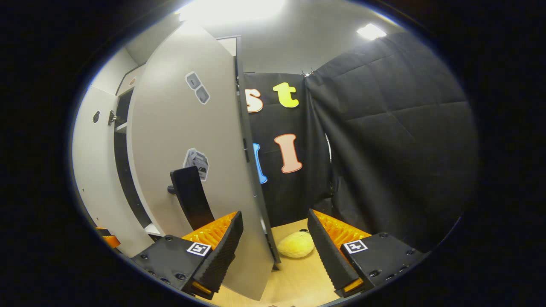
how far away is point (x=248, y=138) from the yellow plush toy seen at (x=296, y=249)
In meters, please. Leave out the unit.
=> 0.545
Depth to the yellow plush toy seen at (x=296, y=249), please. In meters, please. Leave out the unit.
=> 0.452
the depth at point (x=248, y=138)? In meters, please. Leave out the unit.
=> 0.293
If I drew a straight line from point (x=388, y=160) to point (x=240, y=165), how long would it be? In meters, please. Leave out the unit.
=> 0.720
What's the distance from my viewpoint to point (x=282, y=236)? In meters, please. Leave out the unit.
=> 0.696
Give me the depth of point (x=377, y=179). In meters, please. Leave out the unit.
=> 0.614
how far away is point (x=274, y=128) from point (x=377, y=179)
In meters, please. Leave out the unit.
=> 0.779
